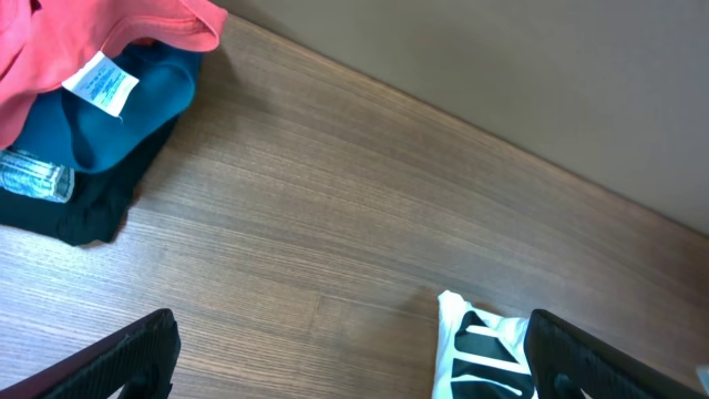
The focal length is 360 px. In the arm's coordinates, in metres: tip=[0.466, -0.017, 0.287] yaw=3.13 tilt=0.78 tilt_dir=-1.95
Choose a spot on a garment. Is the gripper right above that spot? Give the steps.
Garment: at (38, 178)
Spot straight below the gripper: (257, 302)
Error right in the picture ≈ -0.178 m
Error up in the picture ≈ 0.093 m
Picture right, in the arm's axes = (cos(yaw), sin(yaw)) = (cos(3.13), sin(3.13)) = (-1.000, 0.012)
Picture up, in the arm's axes = (-sin(yaw), cos(yaw)) = (-0.012, -1.000)
Move = error right × picture right + error up × picture up = -0.178 × (-1.000, 0.012) + 0.093 × (-0.012, -1.000) = (0.177, -0.095) m
New position = tip + move = (0.466, -0.017) + (0.177, -0.095) = (0.643, -0.112) m
Length of the move = √(0.177² + (-0.095)²) = 0.201 m
Lined up (within 0.02 m)? 0.201 ≥ 0.02, so no
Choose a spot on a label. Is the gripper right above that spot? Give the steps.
Label: at (102, 83)
Spot straight below the gripper: (257, 302)
Error right in the picture ≈ -0.130 m
Error up in the picture ≈ 0.154 m
Picture right, in the arm's axes = (cos(yaw), sin(yaw)) = (cos(3.13), sin(3.13)) = (-1.000, 0.012)
Picture up, in the arm's axes = (-sin(yaw), cos(yaw)) = (-0.012, -1.000)
Move = error right × picture right + error up × picture up = -0.130 × (-1.000, 0.012) + 0.154 × (-0.012, -1.000) = (0.128, -0.156) m
New position = tip + move = (0.466, -0.017) + (0.128, -0.156) = (0.594, -0.173) m
Length of the move = √(0.128² + (-0.156)²) = 0.202 m
Lined up (within 0.02 m)? 0.202 ≥ 0.02, so no
